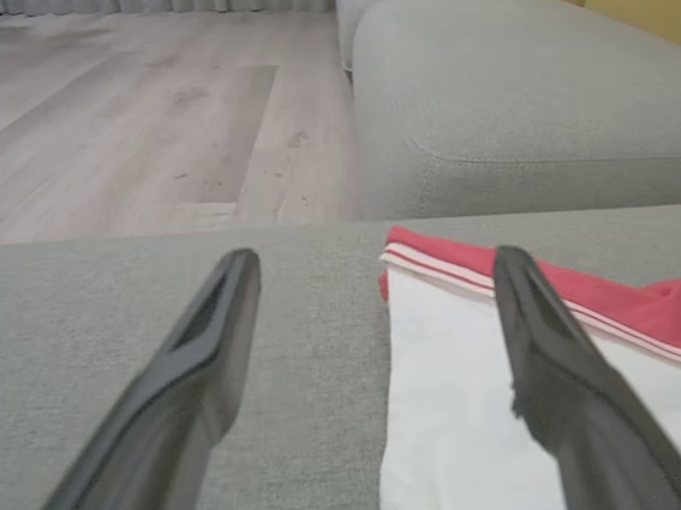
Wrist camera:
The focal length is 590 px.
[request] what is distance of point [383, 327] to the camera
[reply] 274 millimeters.
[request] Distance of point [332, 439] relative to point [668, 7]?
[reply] 1198 millimeters.
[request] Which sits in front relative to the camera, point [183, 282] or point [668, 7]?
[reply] Point [183, 282].
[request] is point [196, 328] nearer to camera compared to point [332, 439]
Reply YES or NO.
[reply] YES.
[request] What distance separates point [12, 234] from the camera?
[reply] 1126 millimeters.
